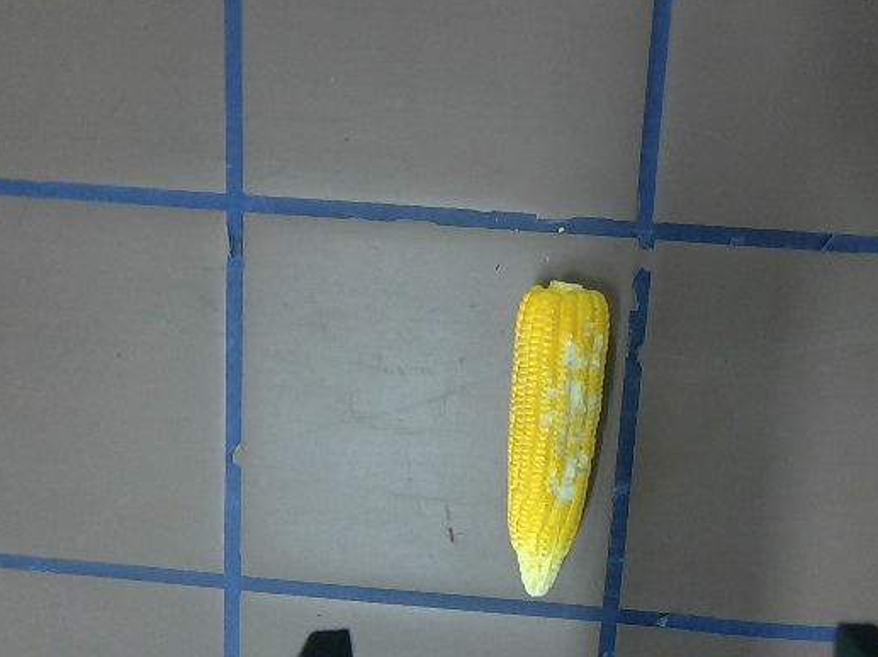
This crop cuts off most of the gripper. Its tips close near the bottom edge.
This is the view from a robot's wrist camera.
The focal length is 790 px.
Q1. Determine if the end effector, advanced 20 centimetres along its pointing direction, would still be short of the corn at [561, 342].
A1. yes

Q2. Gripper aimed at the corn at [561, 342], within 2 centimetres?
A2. no

